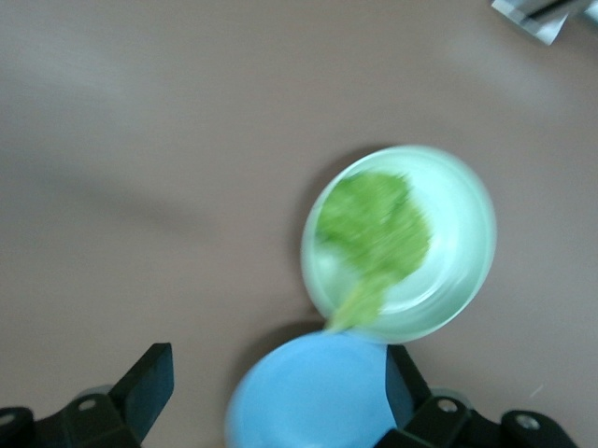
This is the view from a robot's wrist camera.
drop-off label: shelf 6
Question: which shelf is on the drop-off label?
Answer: Shelf 6

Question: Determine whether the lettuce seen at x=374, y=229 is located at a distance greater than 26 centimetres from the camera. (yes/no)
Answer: yes

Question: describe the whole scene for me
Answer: A pale green round dish holds a leafy green item that looks like lettuce, and a blue round dish sits right next to it. Two black gripper fingers come in from the bottom of the frame, and part of a shiny metallic object shows in the top right corner. The image is a bit blurry.

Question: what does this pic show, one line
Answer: A robot gripper's view of a leafy green piece in a pale green dish beside a blue dish.

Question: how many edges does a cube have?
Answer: A cube has 12 edges.

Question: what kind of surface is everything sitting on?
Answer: A plain, smooth greyish-brown surface.

